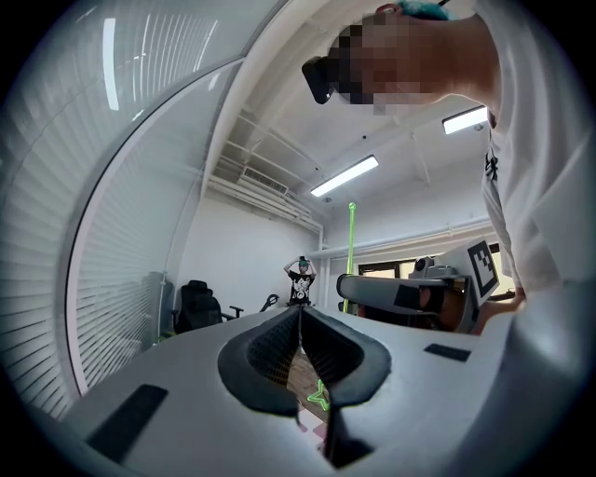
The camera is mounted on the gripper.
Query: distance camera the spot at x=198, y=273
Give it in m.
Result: 1.97 metres
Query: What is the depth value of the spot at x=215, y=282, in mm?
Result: 2123 millimetres
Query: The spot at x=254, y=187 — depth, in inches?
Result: 93 inches
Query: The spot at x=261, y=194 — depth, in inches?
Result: 99 inches
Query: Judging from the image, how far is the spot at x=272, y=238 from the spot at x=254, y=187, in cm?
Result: 114 centimetres
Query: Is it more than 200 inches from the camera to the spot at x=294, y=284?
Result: No
